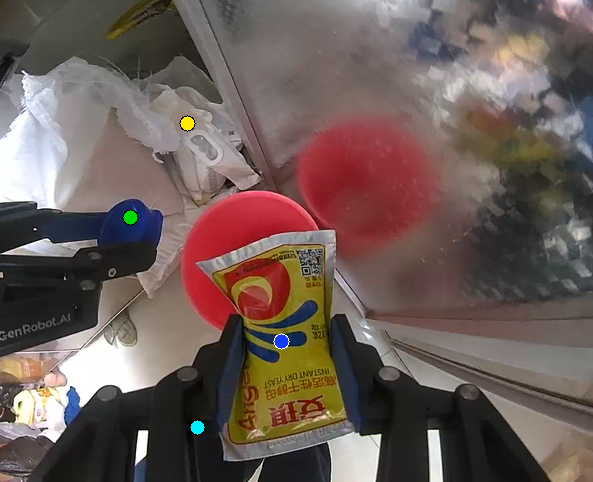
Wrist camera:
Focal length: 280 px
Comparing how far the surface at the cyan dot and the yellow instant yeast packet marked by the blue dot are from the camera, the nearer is the surface at the cyan dot.
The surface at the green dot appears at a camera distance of 5.3 inches.
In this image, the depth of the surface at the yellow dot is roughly 14.8 inches.
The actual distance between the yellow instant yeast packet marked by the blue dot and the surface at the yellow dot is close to 15.2 inches.
